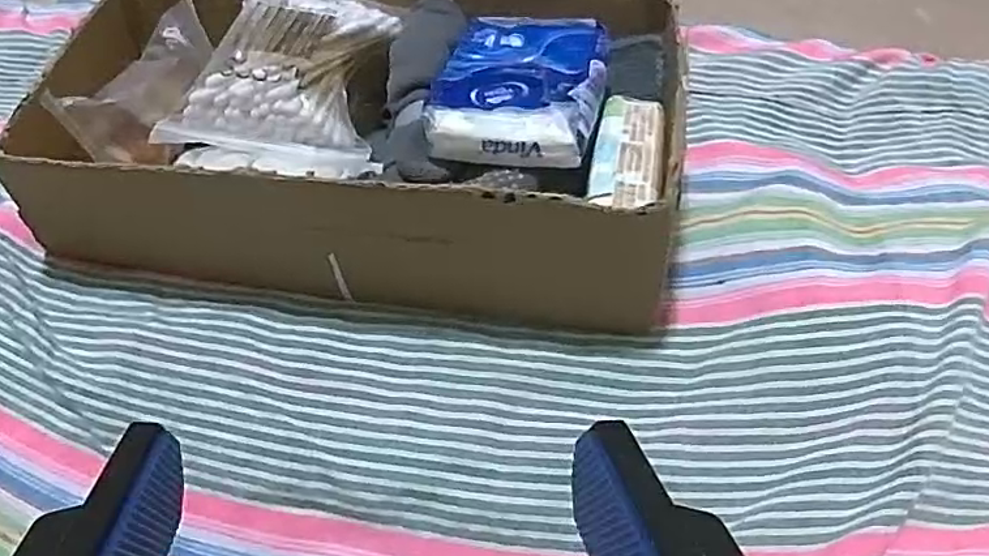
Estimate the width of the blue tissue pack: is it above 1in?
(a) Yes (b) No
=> (a)
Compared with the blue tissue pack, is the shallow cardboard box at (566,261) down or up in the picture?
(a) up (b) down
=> (b)
